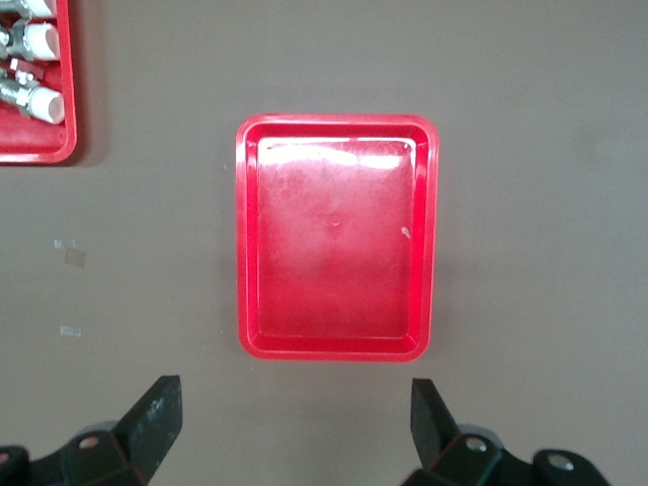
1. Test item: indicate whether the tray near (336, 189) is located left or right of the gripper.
right
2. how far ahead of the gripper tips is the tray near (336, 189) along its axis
39.5 cm
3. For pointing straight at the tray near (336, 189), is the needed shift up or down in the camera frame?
up
